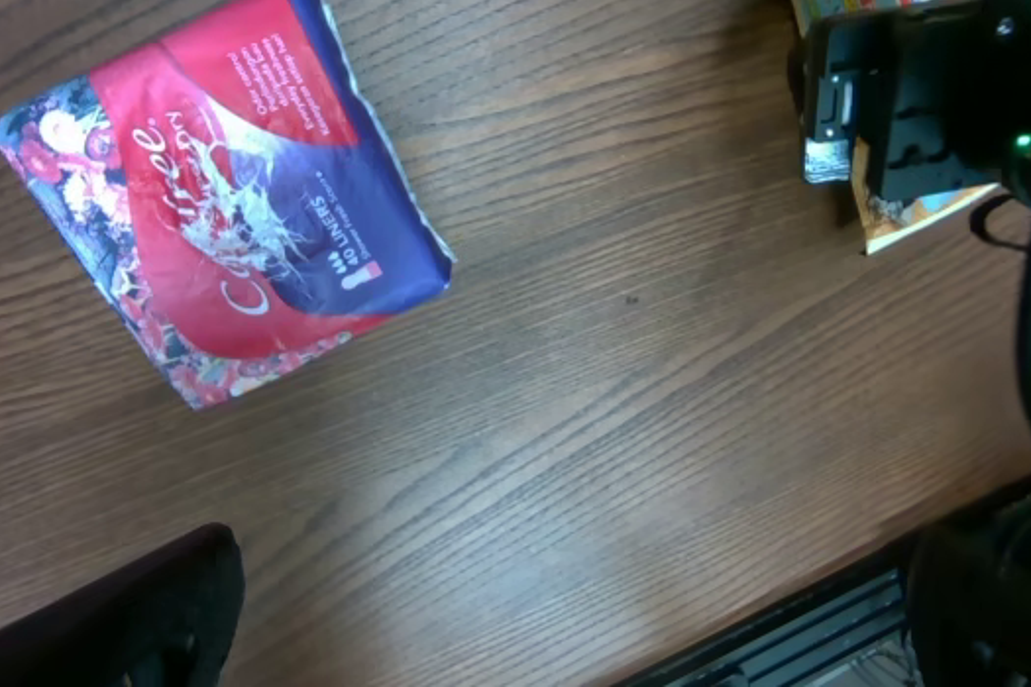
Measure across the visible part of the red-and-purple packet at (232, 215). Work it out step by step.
Actual span ≈ 12.6 cm
Edge pixels: (147, 45), (306, 361)
Apparent span = √((306 − 147)² + (361 − 45)²) = 354 px
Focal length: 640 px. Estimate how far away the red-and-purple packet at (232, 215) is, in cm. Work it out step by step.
Depth = focal length × actual span ÷ apparent span = 640 × 12.6 ÷ 354 = 22.8 cm
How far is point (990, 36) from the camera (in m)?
0.21
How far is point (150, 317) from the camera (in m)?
0.24
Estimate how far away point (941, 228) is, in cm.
39.3
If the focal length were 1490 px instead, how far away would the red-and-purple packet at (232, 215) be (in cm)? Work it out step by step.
Depth = focal length × actual span ÷ apparent span = 1490 × 12.6 ÷ 354 = 53.0 cm
